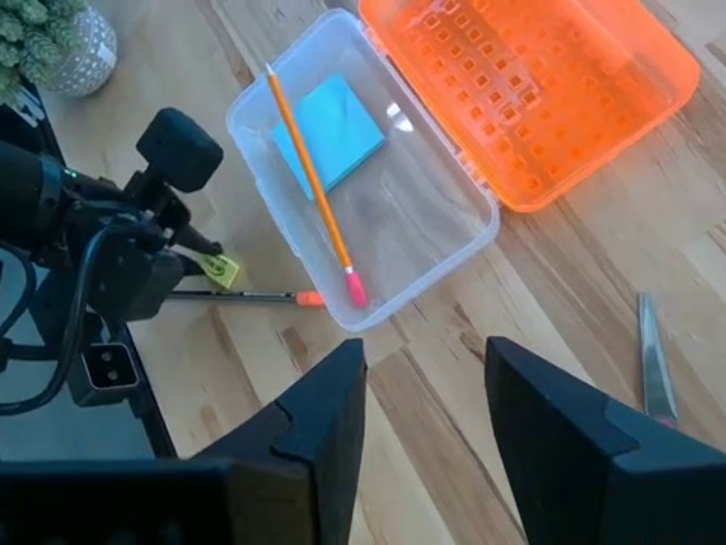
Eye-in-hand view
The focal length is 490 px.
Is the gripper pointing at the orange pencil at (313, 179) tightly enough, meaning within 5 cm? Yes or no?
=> No
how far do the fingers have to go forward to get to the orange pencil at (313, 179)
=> Roughly 28.2 cm
